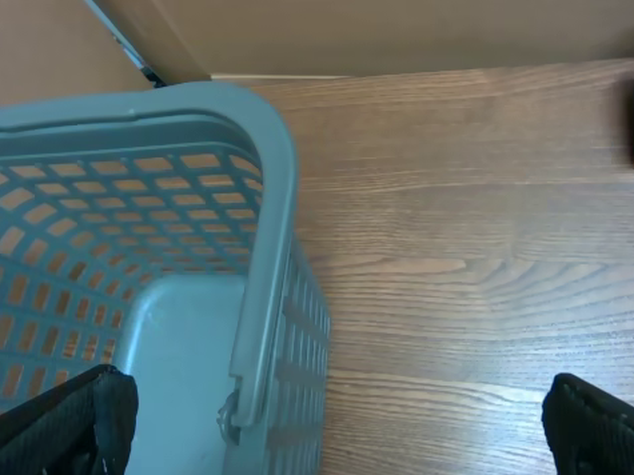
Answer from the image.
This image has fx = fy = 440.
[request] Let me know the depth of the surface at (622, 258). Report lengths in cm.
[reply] 40.8
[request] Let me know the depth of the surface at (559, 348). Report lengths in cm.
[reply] 39.4
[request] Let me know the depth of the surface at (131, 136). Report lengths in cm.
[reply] 26.8
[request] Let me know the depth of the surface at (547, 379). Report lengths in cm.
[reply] 38.7
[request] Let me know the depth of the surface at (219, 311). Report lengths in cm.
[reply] 48.1
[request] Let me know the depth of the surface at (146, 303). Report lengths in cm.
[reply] 49.5
